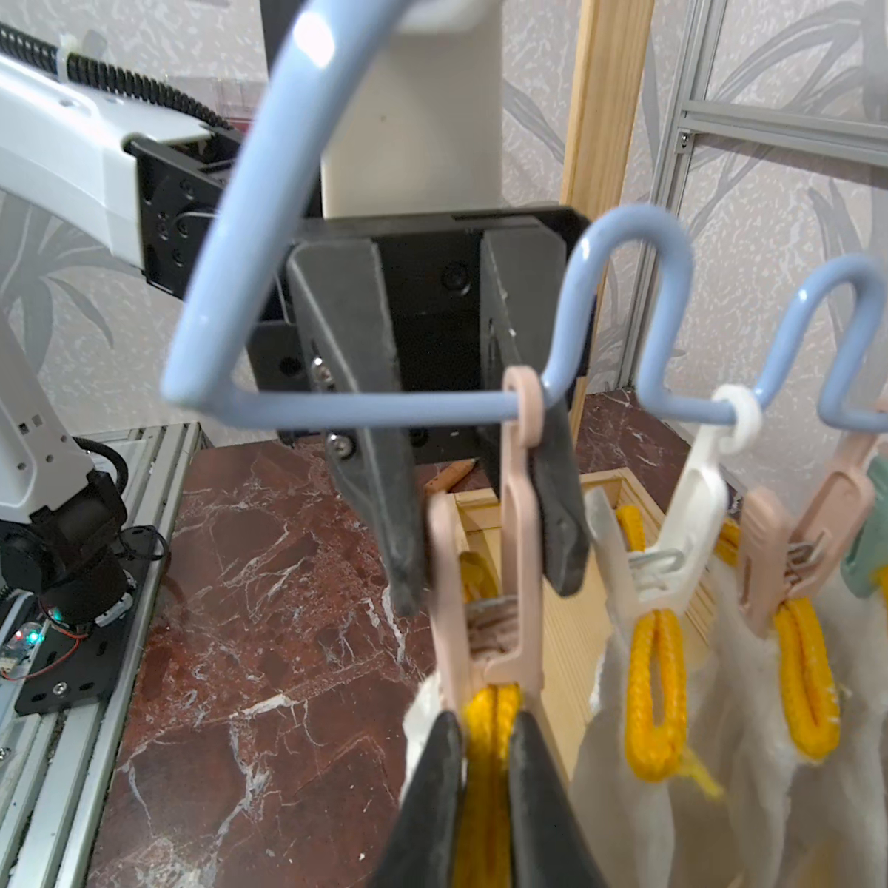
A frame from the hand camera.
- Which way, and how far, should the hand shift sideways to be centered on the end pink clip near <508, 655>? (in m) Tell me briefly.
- Close to 0.005 m to the right.
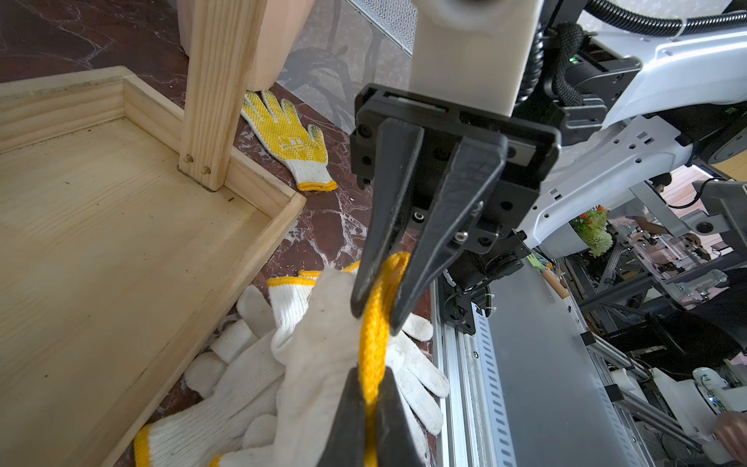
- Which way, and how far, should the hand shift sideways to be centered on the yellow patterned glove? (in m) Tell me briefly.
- Close to 0.135 m to the left.
